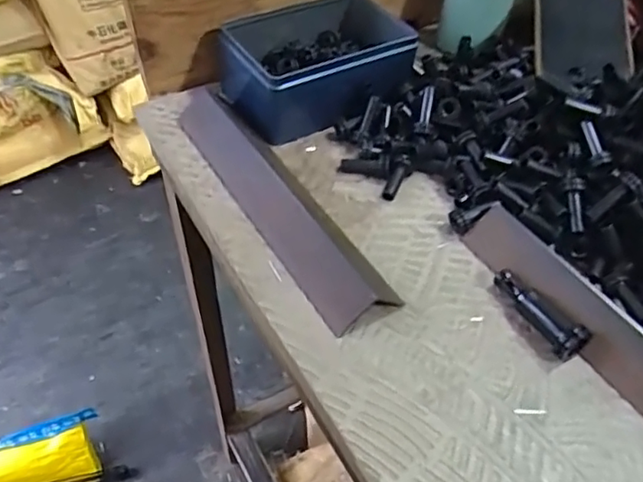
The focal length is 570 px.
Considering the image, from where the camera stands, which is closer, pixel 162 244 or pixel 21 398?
pixel 21 398

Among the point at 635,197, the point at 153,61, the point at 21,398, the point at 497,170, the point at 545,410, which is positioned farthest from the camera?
the point at 21,398

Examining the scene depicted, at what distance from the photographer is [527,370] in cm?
34.1

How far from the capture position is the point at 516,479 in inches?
11.67

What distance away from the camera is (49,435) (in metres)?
1.05

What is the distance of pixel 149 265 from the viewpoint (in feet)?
4.72

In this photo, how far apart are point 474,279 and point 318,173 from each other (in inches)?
5.71

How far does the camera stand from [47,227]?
1495mm

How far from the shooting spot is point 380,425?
0.31 m

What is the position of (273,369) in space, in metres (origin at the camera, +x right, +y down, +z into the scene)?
(-0.103, 0.279, 1.234)

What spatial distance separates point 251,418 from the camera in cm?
101.6

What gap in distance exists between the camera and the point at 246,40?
1.645 feet

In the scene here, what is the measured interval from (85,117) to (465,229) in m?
1.34

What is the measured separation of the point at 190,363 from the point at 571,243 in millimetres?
1014

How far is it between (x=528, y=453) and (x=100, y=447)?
1029mm

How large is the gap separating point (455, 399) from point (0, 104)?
153.2 cm

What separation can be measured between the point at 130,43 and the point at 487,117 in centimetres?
122.6

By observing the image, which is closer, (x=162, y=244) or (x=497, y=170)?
(x=497, y=170)

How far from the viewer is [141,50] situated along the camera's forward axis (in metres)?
0.47

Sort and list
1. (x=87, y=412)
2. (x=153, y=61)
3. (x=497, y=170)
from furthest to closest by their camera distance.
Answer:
(x=87, y=412)
(x=153, y=61)
(x=497, y=170)

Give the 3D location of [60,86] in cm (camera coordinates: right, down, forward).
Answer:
(-70.0, -41.4, 153.2)

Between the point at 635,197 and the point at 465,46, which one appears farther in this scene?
the point at 465,46

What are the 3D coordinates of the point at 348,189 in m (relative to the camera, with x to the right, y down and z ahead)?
(0.021, -0.039, 0.434)
